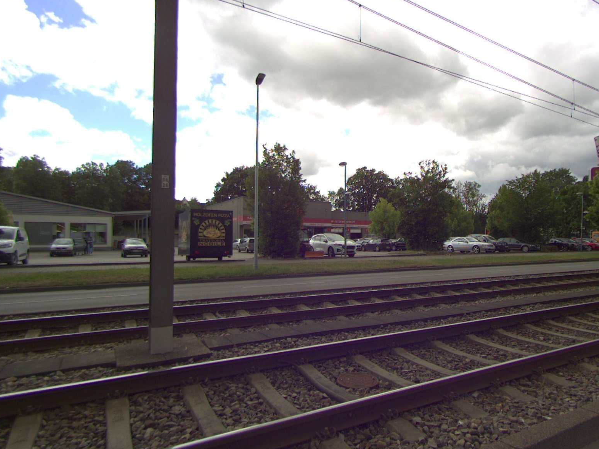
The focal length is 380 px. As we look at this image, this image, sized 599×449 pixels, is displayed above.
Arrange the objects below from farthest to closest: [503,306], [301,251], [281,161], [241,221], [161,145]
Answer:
[241,221] → [301,251] → [281,161] → [503,306] → [161,145]

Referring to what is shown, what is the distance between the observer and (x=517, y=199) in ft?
126

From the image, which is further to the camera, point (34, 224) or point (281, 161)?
point (34, 224)

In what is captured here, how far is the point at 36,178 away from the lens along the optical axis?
81.7 m

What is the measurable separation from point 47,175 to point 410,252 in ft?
270

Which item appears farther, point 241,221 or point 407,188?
point 241,221

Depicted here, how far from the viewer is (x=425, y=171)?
3139cm

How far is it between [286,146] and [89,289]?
53.5 feet

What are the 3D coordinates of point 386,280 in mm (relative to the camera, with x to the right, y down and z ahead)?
(2863, 1770, 12332)

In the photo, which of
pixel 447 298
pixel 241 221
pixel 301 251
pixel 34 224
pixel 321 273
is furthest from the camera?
pixel 241 221

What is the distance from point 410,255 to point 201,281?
15527 millimetres

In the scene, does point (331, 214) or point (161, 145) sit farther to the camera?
point (331, 214)

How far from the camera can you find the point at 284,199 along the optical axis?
23257 millimetres

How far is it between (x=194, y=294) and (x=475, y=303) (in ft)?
21.4

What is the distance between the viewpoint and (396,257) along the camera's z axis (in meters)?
22.4

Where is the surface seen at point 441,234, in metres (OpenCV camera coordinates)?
(11.31, 0.77, 29.54)

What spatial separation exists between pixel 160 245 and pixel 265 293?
4475 mm

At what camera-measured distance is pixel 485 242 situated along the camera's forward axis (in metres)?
32.1

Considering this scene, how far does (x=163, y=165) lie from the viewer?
462 centimetres

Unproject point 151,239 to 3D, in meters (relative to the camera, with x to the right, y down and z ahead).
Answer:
(-1.71, 0.17, 4.54)

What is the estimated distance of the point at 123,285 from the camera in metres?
12.8

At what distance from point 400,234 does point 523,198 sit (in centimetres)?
1633

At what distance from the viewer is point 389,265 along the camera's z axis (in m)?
19.4
